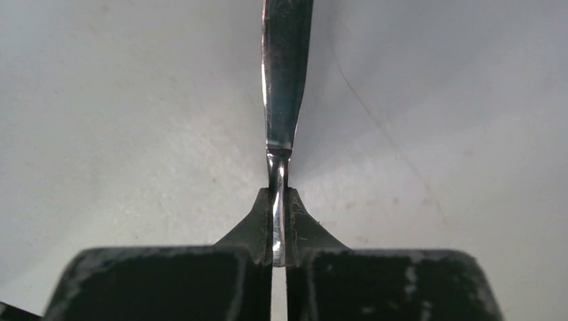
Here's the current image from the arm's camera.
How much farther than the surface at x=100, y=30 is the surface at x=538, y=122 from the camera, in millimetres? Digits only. 31
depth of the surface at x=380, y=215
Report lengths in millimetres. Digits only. 178
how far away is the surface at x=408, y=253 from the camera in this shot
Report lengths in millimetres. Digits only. 33
